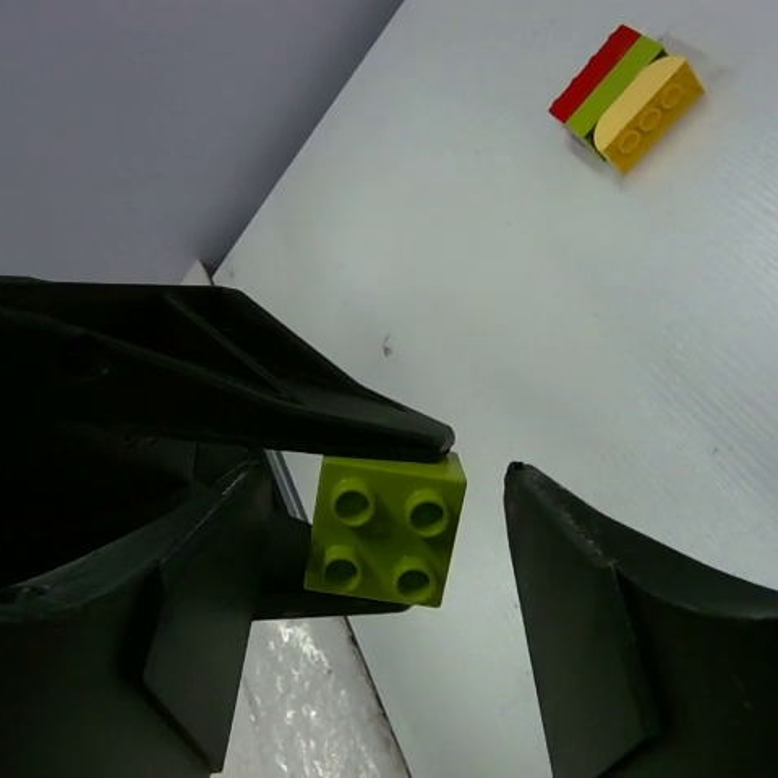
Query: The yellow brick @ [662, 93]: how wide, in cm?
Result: 3.4 centimeters.
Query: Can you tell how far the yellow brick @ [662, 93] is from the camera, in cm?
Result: 35.5 centimeters.
